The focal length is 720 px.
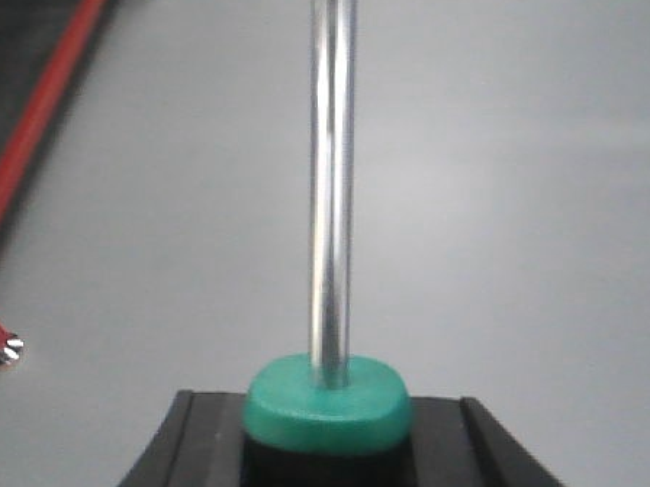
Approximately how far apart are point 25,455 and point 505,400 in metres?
0.890

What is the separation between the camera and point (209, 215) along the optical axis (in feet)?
5.357

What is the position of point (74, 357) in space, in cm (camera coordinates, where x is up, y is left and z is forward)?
(-23.4, 51.3, 147.7)

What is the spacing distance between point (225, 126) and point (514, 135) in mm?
716

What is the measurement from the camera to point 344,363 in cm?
10.7

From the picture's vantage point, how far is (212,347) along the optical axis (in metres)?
1.390

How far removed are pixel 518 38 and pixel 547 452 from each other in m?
1.262

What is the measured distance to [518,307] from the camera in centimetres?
142.2

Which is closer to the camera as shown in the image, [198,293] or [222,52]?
[198,293]

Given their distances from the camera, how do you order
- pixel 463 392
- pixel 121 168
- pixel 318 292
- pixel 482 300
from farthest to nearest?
pixel 121 168
pixel 482 300
pixel 463 392
pixel 318 292

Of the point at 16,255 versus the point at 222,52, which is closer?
the point at 16,255

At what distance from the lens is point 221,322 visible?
4.669ft

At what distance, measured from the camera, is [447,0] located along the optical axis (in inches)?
83.81

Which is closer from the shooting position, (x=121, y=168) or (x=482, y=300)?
(x=482, y=300)

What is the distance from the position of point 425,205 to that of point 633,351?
52.1 centimetres

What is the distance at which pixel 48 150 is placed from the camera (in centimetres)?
181.4

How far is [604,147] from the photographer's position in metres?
1.684

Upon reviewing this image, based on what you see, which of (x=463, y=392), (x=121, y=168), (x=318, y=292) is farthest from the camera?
(x=121, y=168)

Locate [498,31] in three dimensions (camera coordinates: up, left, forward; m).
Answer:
(0.599, -0.488, 2.039)

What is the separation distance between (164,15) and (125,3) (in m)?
0.140

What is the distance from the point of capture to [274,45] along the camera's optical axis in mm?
1985

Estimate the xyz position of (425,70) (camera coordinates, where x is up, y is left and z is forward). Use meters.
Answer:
(0.463, -0.269, 1.927)

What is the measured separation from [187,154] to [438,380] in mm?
873
